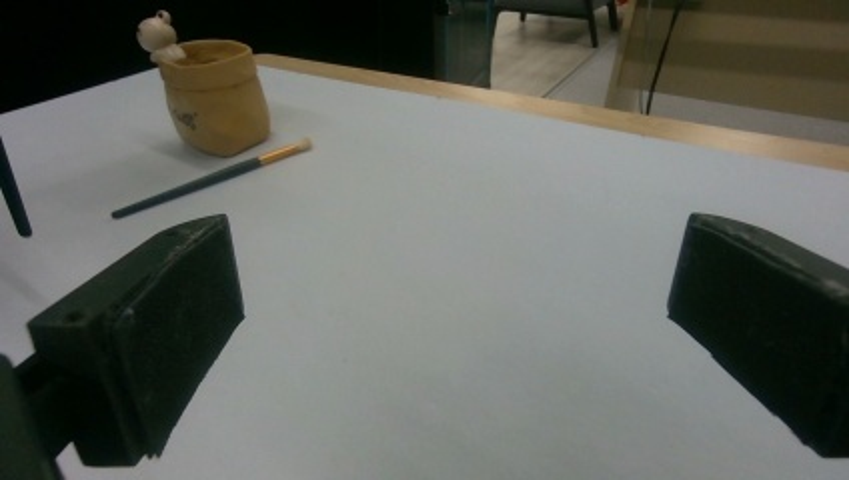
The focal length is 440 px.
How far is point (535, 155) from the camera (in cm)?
35.2
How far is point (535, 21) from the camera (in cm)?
367.3
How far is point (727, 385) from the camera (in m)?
0.184
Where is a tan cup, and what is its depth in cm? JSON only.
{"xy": [213, 89], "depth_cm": 33.4}
